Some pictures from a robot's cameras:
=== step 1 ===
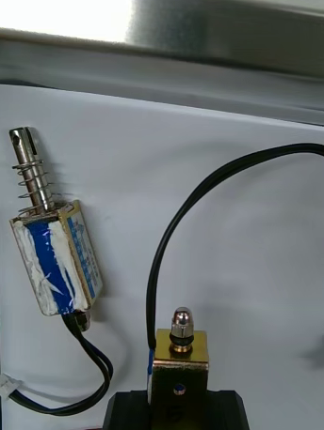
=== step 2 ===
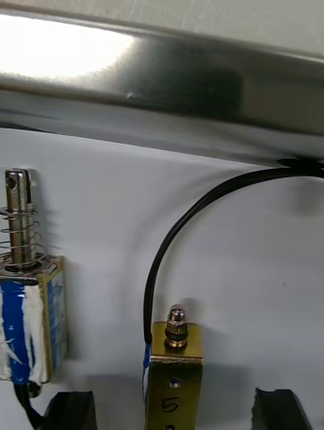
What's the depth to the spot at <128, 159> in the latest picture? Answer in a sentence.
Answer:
By my estimate, the spot at <128, 159> in the latest picture is 8.8 centimetres from the camera.
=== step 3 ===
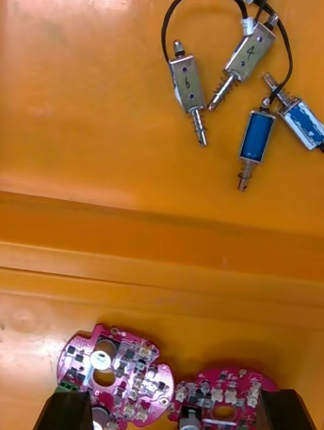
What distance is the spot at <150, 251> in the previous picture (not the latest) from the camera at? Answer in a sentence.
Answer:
The distance between the lens and the spot at <150, 251> in the previous picture (not the latest) is 9.5 centimetres.
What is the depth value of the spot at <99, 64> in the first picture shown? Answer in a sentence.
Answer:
Along the camera's viewing axis, the spot at <99, 64> in the first picture shown is 7.9 centimetres out.
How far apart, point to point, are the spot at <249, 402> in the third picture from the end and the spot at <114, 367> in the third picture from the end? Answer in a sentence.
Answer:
Between the spot at <249, 402> in the third picture from the end and the spot at <114, 367> in the third picture from the end, the distance is 5.1 centimetres.
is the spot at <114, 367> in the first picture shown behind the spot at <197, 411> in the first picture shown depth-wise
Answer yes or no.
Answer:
Yes
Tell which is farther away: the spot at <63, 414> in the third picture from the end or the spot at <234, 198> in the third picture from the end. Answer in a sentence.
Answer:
Given the spot at <63, 414> in the third picture from the end and the spot at <234, 198> in the third picture from the end, the farther one from the lens is the spot at <63, 414> in the third picture from the end.
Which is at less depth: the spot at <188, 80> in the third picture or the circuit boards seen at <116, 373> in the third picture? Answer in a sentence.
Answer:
From the camera's viewpoint, the closer of the spot at <188, 80> in the third picture and the circuit boards seen at <116, 373> in the third picture is the spot at <188, 80> in the third picture.
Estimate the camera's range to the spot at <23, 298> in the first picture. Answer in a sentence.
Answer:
The distance between the lens and the spot at <23, 298> in the first picture is 12.1 centimetres.
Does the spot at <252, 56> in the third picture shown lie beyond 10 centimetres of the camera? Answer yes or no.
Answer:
Yes
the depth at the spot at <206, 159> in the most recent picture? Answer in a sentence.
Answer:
Along the camera's viewing axis, the spot at <206, 159> in the most recent picture is 23.8 centimetres out.
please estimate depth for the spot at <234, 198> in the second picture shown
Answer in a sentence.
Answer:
Measured from the camera, the spot at <234, 198> in the second picture shown is 9.1 centimetres away.
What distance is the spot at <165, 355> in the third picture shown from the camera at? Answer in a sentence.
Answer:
The camera sees the spot at <165, 355> in the third picture shown at a depth of 28.3 centimetres.
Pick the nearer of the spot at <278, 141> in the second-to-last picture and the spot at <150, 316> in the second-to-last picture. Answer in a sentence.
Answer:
The nearer to the camera, of the spot at <278, 141> in the second-to-last picture and the spot at <150, 316> in the second-to-last picture, is the spot at <278, 141> in the second-to-last picture.
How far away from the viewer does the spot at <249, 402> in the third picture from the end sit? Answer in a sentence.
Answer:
The spot at <249, 402> in the third picture from the end has a depth from the camera of 13.0 centimetres.
